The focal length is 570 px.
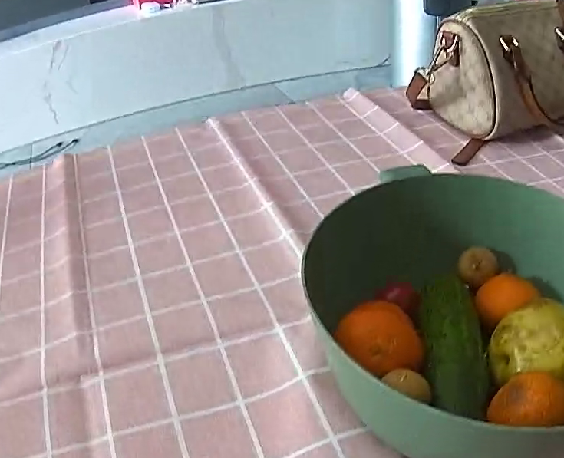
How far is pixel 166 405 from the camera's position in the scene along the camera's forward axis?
1.015 ft

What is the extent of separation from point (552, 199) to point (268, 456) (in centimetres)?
22.7

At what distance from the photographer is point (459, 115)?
56.5 centimetres

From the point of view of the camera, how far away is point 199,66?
1.721 metres

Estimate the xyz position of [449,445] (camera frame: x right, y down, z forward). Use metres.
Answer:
(0.069, 0.085, 0.212)

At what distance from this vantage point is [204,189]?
1.657 feet

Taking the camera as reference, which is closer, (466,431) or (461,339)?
(466,431)

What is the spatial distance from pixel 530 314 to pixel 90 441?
0.812 ft

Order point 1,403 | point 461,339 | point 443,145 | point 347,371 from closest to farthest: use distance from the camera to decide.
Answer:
point 347,371 → point 461,339 → point 1,403 → point 443,145

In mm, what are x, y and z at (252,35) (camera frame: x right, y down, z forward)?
(-87, -613, 1734)

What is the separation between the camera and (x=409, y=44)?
63.83 inches

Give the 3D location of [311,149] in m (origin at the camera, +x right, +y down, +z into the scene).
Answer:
(0.029, -0.077, 0.554)

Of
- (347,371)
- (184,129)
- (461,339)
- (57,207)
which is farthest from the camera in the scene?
(184,129)

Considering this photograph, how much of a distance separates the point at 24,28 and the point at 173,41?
1.712 feet

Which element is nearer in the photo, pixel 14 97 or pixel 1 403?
pixel 1 403

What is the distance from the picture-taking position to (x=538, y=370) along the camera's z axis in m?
0.256

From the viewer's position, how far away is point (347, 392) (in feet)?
0.823

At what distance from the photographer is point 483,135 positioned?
54.6 cm

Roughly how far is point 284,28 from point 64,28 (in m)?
0.683

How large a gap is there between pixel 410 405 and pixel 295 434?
99 mm

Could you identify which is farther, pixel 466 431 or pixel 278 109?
pixel 278 109

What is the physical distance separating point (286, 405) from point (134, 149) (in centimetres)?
36.9

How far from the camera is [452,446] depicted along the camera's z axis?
0.213m
